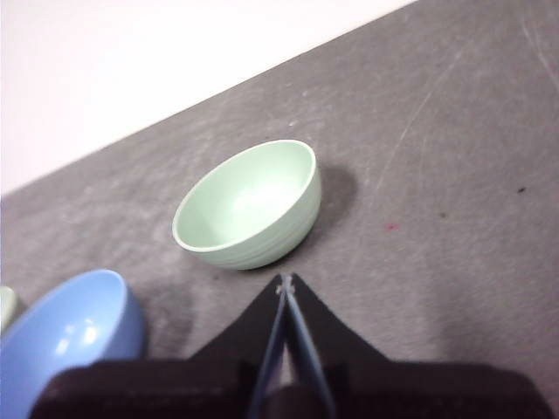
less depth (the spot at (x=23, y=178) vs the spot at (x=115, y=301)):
spot at (x=115, y=301)
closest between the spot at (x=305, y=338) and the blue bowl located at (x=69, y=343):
spot at (x=305, y=338)
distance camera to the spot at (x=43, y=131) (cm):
85
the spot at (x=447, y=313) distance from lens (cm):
23
